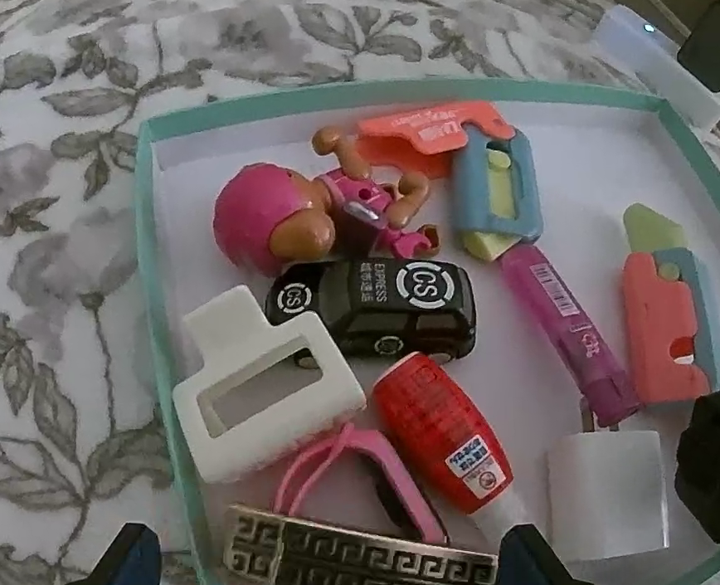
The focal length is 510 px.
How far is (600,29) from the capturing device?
1.079 feet

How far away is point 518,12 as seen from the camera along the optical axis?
0.333 m

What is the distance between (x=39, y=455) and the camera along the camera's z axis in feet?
0.496

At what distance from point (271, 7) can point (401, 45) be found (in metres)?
0.080

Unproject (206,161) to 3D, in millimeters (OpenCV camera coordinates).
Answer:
(-67, -61, 217)

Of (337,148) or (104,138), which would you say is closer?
(337,148)

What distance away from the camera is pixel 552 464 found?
16.3 cm

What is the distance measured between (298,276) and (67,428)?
10.0 cm

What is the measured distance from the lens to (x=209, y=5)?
0.955ft

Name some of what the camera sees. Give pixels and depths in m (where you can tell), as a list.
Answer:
- patterned metal bar [371,566]: 0.119 m
- white charger [606,494]: 0.141 m
- pink band [323,460]

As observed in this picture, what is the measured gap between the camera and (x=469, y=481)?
146 millimetres

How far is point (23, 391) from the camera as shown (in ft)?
0.531

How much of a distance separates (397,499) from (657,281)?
5.65 inches

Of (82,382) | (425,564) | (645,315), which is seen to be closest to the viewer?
(425,564)

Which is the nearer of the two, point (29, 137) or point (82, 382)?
point (82, 382)

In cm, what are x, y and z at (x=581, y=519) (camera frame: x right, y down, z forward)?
(7.2, 6.9, 14.0)

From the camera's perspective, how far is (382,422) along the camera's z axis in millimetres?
159

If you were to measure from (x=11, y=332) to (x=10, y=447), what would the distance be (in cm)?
4.9
